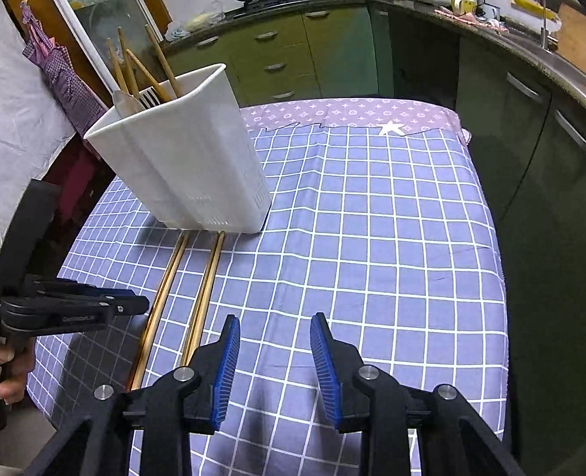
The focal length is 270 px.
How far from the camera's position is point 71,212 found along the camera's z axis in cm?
103.1

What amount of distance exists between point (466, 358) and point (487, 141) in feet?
2.60

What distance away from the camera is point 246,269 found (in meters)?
0.25

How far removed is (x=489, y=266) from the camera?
0.20 m

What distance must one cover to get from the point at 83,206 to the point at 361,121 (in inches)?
57.04

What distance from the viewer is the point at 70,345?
0.23 meters

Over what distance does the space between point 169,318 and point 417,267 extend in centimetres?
23.6

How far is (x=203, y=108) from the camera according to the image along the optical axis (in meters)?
0.15

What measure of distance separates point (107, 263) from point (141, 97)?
0.750 feet

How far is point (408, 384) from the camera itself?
6.40 inches

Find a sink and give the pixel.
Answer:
(554, 58)

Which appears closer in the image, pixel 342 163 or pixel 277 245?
pixel 277 245

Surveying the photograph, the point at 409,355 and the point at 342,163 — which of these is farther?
the point at 342,163

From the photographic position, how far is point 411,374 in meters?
0.17

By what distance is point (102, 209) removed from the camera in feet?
1.26

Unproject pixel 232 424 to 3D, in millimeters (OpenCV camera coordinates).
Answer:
(-45, 145, 167)

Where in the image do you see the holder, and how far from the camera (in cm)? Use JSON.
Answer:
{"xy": [183, 163], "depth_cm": 19.5}

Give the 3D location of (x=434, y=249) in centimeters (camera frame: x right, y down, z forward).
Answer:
(12.9, 0.8, 22.0)

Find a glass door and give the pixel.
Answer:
(100, 29)

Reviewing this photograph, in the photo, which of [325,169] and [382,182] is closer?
[382,182]
